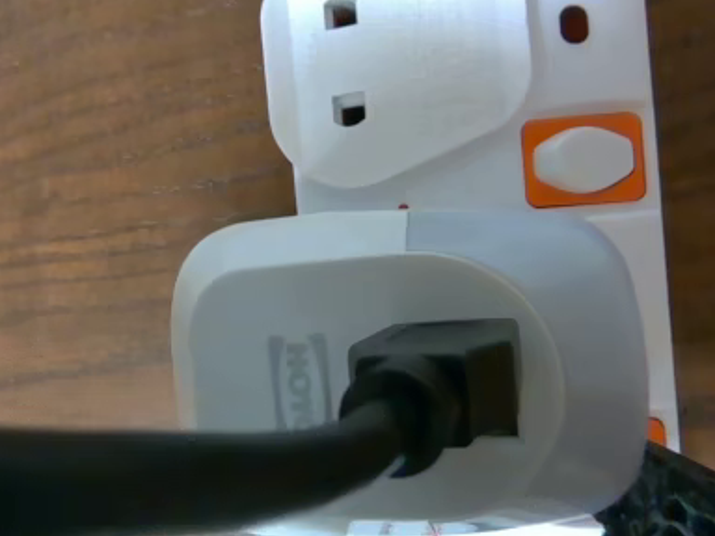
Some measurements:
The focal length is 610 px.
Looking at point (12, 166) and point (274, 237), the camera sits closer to point (274, 237).
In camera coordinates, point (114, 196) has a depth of fifteen centimetres.
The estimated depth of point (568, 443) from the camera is eight centimetres.
